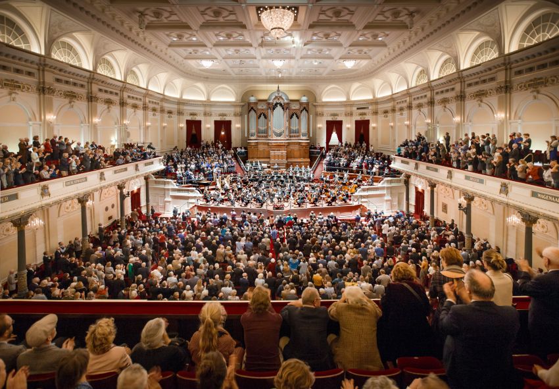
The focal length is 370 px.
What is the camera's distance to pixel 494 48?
16.6 metres

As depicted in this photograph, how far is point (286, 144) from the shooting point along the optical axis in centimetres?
3209

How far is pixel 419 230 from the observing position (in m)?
15.6

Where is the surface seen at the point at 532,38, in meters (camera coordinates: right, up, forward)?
(9.61, 5.92, 14.13)

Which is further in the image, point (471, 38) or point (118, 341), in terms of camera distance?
point (471, 38)

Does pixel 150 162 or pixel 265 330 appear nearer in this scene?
pixel 265 330

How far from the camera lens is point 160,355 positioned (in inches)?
125

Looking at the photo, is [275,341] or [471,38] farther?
[471,38]

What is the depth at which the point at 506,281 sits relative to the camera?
140 inches

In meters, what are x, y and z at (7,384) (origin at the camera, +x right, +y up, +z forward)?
(-1.96, -1.37, 2.68)

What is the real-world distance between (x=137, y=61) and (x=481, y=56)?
18.5 meters

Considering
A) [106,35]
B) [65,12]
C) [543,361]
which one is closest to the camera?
[543,361]

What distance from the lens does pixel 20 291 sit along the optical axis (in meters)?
11.8

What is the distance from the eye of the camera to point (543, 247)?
13344 mm

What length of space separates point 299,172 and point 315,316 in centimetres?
2434

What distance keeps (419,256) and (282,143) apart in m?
21.0

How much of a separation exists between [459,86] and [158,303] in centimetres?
1960

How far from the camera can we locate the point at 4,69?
13.0 meters

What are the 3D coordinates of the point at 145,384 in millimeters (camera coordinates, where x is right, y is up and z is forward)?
(-895, -1261, 2477)

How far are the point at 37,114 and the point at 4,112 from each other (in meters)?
1.26

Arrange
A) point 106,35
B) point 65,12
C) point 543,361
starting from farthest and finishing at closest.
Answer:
point 106,35 > point 65,12 > point 543,361

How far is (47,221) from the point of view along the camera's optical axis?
15164mm

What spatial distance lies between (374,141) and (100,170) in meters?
23.1
